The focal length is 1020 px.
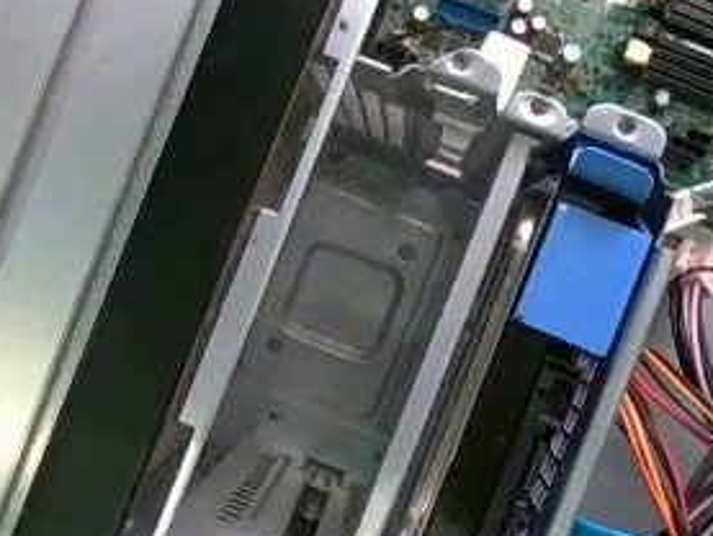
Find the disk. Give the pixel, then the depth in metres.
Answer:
(536, 398), 0.210 metres

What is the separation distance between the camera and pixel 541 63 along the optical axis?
34.3cm

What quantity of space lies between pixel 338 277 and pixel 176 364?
17.1 centimetres

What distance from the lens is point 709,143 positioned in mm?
332

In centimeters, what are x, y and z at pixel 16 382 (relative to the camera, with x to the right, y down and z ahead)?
(-12.3, 4.1, 37.5)

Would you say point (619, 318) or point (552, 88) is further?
point (552, 88)

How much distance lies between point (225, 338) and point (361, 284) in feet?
0.540

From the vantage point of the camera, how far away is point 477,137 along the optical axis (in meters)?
0.249

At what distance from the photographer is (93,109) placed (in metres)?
0.372

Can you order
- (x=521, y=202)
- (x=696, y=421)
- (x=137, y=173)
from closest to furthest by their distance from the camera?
(x=521, y=202)
(x=696, y=421)
(x=137, y=173)

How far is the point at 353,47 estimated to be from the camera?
197mm

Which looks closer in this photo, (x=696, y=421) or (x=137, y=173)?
(x=696, y=421)

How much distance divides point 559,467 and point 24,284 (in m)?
0.229

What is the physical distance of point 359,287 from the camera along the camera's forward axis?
361 millimetres

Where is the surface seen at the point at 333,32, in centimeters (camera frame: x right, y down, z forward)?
(-0.4, -4.6, 19.7)

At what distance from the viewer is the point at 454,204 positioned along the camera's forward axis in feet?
1.174

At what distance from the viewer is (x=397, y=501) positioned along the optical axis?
0.214 m

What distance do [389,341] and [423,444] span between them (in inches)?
5.80
